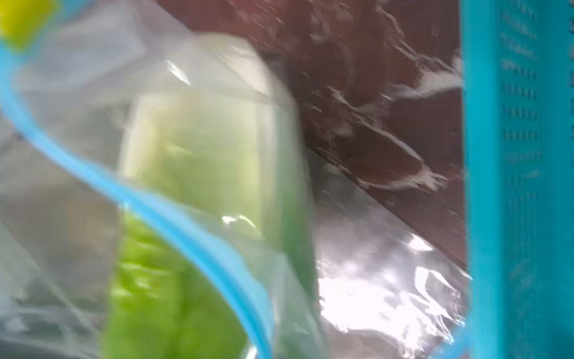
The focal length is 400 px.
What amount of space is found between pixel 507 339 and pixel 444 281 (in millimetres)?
107

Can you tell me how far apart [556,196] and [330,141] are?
0.512 ft

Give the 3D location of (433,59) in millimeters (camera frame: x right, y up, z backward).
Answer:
(105, 81, -290)

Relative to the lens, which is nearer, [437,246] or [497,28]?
[497,28]

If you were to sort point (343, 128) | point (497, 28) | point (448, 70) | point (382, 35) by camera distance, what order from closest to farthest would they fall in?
point (497, 28) < point (448, 70) < point (382, 35) < point (343, 128)

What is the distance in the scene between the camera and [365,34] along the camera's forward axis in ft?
1.023

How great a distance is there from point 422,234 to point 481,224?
11.9 centimetres

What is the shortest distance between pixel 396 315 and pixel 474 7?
21.8 cm

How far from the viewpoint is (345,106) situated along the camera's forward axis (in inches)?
12.77

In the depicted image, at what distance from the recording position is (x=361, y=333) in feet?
1.095

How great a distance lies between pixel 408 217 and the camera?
30.8 cm

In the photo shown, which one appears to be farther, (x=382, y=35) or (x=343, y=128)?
(x=343, y=128)

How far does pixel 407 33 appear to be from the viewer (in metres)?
0.297

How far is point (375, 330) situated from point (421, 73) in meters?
0.190

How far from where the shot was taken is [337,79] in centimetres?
32.6

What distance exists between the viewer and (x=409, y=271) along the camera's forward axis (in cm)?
31.1

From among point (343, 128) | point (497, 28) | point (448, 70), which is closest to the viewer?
point (497, 28)

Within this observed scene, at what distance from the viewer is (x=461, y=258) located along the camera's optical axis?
293 millimetres

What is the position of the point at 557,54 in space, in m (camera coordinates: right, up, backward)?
(0.167, 0.073, -0.251)

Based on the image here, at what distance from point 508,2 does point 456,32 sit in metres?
0.085

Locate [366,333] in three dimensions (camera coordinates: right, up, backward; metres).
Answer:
(0.063, -0.115, -0.332)

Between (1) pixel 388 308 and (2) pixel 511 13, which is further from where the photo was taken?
(1) pixel 388 308

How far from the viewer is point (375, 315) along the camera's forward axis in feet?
1.071
